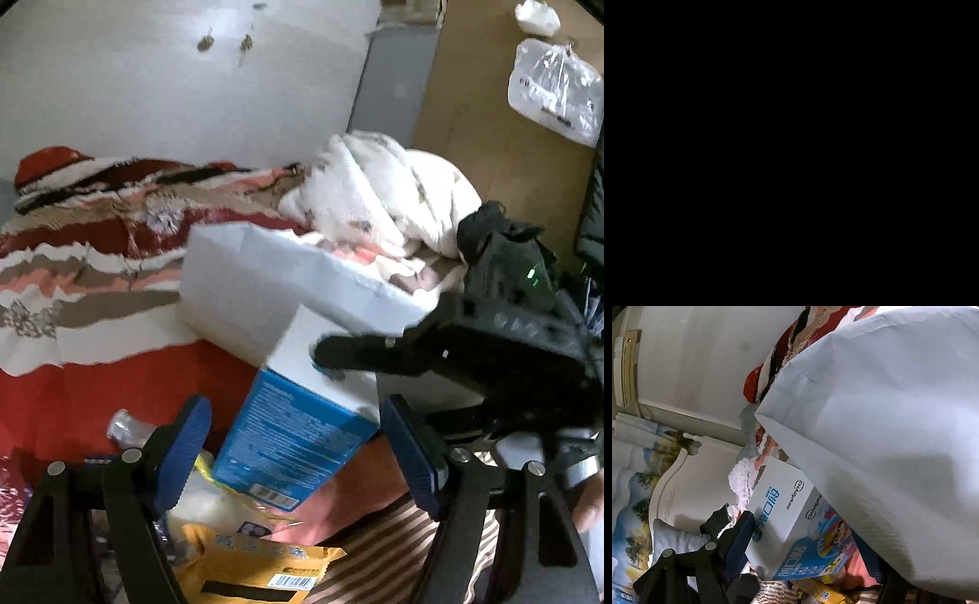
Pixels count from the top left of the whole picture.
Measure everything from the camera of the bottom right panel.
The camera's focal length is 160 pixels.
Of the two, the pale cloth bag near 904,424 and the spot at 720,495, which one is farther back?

I think the spot at 720,495.

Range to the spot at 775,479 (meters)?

Roughly 0.113 meters.

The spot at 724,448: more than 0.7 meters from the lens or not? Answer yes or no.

yes

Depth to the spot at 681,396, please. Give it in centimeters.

Close to 110.9 centimeters.

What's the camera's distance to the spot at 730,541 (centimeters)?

About 7.5 centimeters.

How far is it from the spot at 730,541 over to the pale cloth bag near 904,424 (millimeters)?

Around 184 millimeters, point to point.

